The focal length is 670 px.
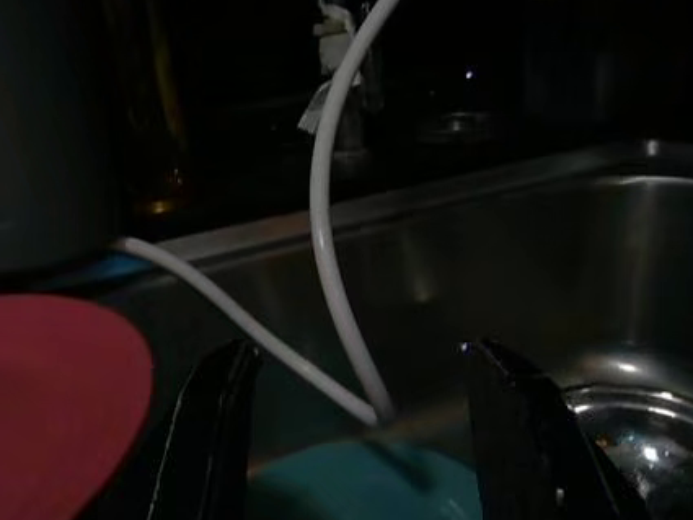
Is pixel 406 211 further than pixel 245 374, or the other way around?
pixel 406 211

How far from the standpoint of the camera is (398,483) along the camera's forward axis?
482 mm

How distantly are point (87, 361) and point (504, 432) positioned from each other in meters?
0.196

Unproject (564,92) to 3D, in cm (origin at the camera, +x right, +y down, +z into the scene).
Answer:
(18.3, -14.2, 57.8)

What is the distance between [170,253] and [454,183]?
0.217m

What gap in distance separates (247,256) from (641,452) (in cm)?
29.2

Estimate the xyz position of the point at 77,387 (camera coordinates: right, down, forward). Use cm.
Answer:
(-9.8, 4.6, 23.6)

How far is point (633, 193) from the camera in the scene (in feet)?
1.763

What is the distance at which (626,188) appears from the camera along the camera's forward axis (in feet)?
1.763

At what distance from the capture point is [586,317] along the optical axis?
0.554 m

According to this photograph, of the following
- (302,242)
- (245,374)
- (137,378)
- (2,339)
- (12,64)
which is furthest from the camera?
(302,242)

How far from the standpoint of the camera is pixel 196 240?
17.68 inches

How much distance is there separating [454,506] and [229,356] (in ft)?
1.318

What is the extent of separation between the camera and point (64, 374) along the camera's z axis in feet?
0.809

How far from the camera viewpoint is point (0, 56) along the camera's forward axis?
33.5cm

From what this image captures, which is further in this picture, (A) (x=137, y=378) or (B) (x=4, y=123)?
(B) (x=4, y=123)

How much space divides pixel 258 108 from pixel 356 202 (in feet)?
0.411

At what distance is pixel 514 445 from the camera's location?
84mm

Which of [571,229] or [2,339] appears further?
[571,229]

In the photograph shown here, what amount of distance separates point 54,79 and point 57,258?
101mm

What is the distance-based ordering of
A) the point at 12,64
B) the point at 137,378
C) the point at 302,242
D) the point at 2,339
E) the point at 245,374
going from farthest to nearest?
the point at 302,242 > the point at 12,64 > the point at 2,339 > the point at 137,378 > the point at 245,374

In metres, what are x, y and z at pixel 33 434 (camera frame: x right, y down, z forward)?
(-0.109, 0.060, 0.224)

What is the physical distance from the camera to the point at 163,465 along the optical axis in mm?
73
